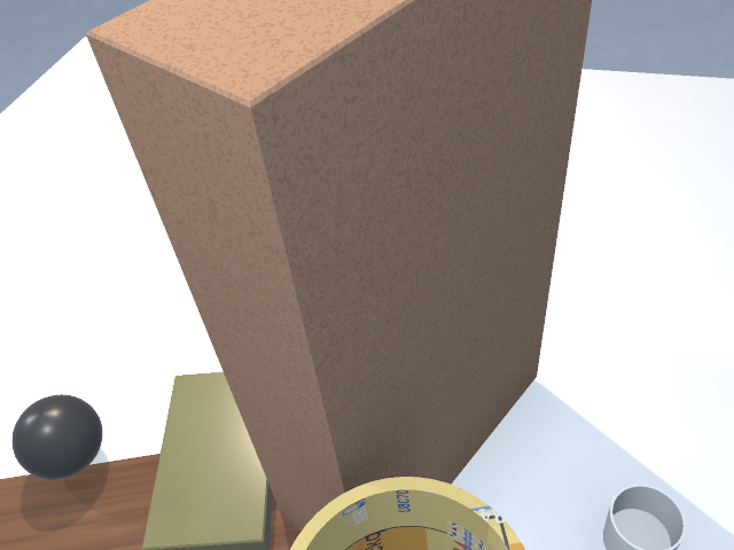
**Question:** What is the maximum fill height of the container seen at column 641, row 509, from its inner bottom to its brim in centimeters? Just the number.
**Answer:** 2.1

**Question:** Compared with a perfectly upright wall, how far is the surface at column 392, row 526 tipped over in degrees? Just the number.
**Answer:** 0

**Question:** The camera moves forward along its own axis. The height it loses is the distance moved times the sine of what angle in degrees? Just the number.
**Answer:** 46

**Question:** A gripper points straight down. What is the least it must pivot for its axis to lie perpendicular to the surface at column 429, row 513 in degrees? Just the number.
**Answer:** 90

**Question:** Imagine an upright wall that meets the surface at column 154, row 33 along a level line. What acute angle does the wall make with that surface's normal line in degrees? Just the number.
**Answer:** 0

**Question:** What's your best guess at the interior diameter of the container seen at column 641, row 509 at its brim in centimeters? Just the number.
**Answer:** 2.9

